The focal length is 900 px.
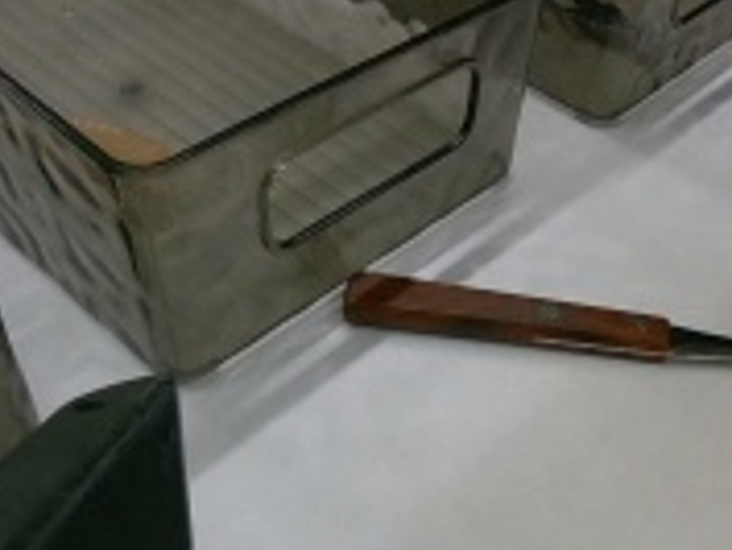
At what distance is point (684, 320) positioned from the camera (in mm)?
279

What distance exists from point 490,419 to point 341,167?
0.119 m

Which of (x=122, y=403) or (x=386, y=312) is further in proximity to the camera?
(x=386, y=312)

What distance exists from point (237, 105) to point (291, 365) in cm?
12.9

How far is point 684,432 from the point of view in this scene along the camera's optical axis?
24.8 cm

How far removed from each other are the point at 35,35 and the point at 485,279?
21.7 cm

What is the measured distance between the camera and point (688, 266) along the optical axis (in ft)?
0.975

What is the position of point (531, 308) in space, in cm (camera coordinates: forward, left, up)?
(26.9, -5.0, -1.0)

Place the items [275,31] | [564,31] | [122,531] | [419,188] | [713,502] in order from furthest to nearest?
1. [275,31]
2. [564,31]
3. [419,188]
4. [713,502]
5. [122,531]

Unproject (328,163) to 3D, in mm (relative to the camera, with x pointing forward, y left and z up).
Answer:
(329, 12, 39)

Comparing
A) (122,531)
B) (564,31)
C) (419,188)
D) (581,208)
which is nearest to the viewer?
(122,531)

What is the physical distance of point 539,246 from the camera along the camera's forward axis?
30.3cm

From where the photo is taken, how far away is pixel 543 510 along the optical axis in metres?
0.229

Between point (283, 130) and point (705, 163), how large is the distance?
0.616 ft

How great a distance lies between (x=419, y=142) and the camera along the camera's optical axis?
33.9cm

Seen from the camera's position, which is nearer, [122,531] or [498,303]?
[122,531]

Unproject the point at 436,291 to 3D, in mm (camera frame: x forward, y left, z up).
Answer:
(274, -22, -5)

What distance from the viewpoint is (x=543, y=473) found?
0.779 feet

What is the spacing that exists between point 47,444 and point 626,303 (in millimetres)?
231

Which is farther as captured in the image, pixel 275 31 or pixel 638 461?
pixel 275 31

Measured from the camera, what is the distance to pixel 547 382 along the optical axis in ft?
0.855

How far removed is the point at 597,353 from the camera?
268 millimetres

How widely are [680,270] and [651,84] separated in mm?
102
